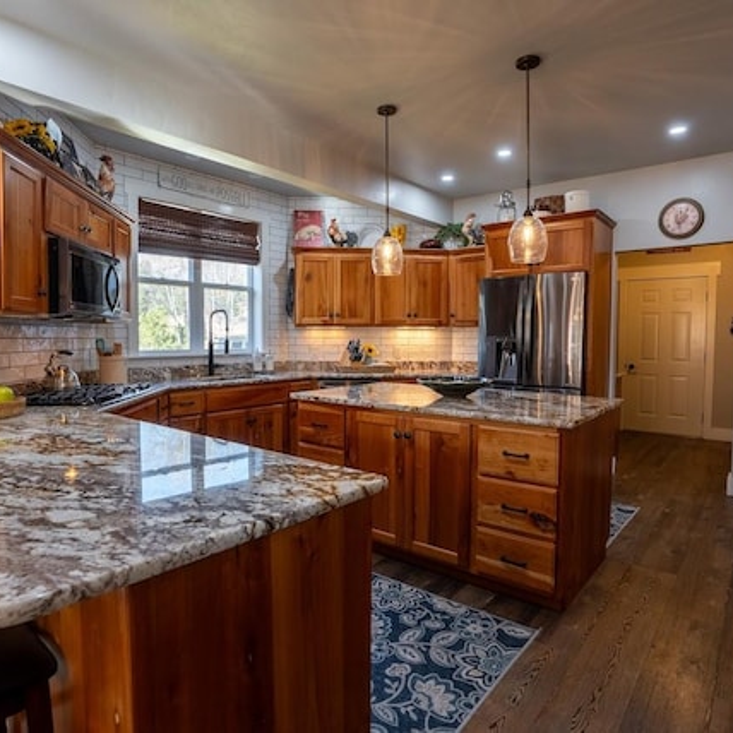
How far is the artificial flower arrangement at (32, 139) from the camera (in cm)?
244.3
